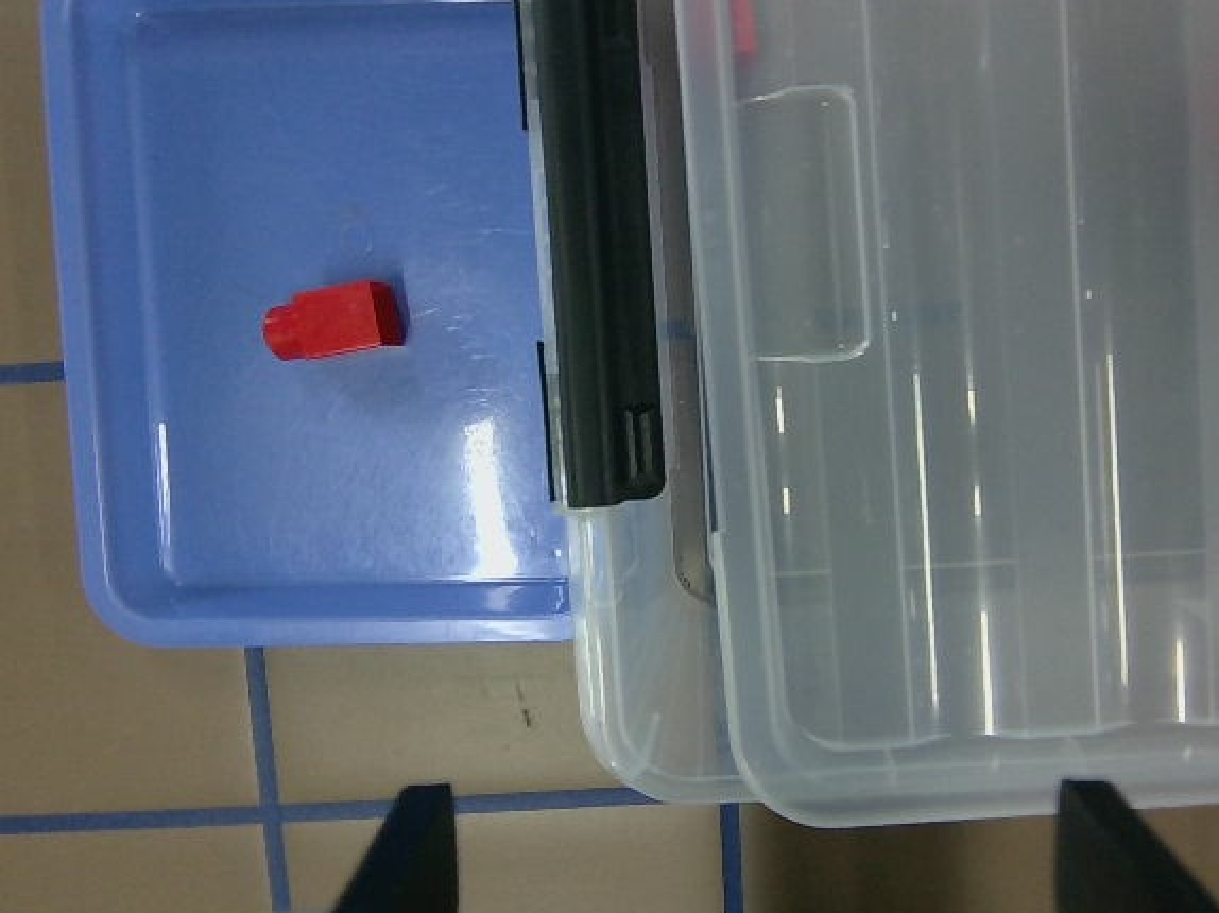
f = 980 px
The span of the red block at 351,317 along its longest direction is 2.4 in.
The real width of the red block at 351,317 is roughly 1.2 in.
